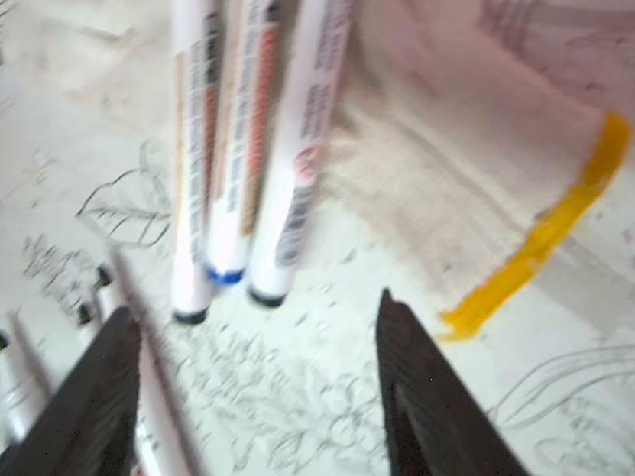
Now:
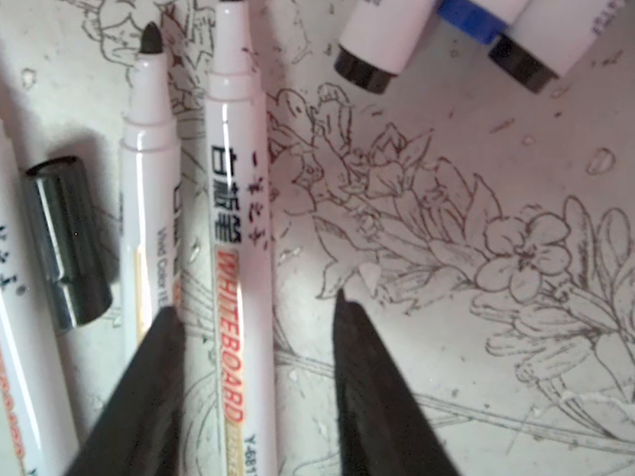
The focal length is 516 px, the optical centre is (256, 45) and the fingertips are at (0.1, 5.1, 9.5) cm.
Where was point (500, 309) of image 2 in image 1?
[357, 460]
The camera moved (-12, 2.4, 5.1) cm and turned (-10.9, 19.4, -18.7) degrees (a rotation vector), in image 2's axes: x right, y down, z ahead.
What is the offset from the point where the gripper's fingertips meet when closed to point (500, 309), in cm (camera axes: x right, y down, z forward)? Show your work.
Same point in image 1: (357, 460)
Lens distortion: small
With the camera's turn undone = (357, 460) rotated by (10.9, -19.4, 18.7) degrees = (70, 311)
Parallax in x = 70 - 500 = -430 px
Pixels from centre = 70 - 256 = -186 px
Depth = (focal length * move right - pixels from centre * move ahead) / parallax = (516 * (-12) - (-186) * 5.1) / (-430) = (-6192 - (-948.6)) / (-430) = -5243.4 / (-430) = 12.2 cm
Right of the camera ~ 5.8 cm
Down from the camera ~ 5.8 cm
Offset = (right, down, depth) - fingertips = (5.8, 5.8, 12.2) - (0.1, 5.1, 9.5) = (5.7, 0.7, 2.7) cm
Between the fingers? no
